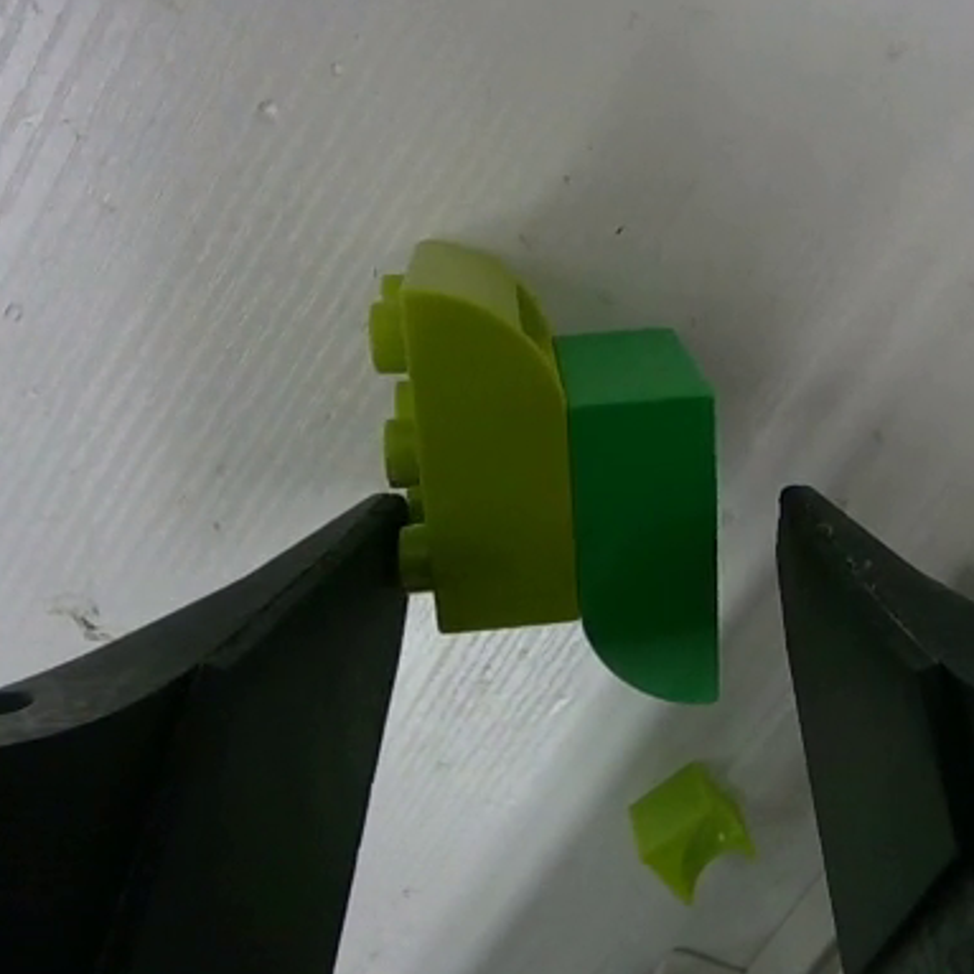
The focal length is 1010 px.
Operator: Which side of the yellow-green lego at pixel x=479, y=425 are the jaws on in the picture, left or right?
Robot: right
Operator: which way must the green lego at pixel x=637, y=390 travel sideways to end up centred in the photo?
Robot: left
